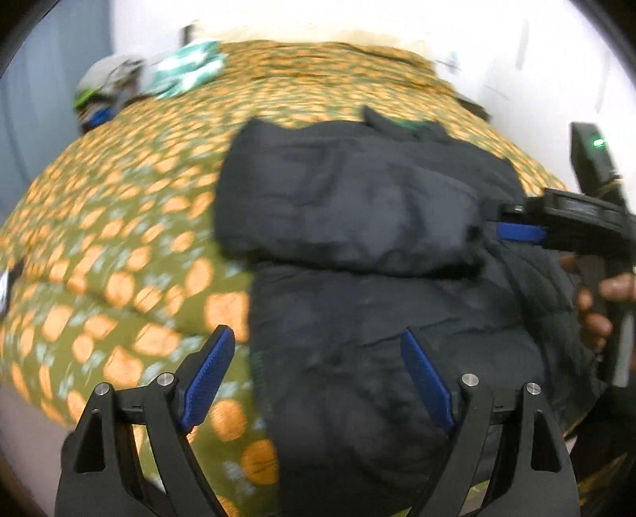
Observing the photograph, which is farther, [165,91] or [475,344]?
[165,91]

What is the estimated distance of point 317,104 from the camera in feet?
2.093

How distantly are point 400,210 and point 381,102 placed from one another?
0.757m

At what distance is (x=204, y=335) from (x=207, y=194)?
0.654ft

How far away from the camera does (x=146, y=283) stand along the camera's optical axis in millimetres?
216

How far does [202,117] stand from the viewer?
1.786 ft

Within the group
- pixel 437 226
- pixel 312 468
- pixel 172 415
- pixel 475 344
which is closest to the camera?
pixel 172 415

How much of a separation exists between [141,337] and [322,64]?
1.379m

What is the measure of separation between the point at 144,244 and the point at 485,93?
2433 mm

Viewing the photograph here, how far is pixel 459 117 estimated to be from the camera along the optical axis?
712 millimetres

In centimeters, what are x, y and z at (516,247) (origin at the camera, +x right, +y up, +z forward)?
(25.6, 2.1, 23.4)

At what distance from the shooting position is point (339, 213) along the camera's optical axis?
0.211 meters

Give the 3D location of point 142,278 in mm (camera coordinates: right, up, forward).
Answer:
(-189, -15, 219)

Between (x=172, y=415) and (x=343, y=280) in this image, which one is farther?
(x=343, y=280)

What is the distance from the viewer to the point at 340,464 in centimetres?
10.9

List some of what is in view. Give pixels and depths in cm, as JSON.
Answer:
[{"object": "large black puffer jacket", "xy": [357, 222], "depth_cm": 20.6}]

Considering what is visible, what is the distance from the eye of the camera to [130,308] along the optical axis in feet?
0.658

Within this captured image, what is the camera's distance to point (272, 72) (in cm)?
92.1
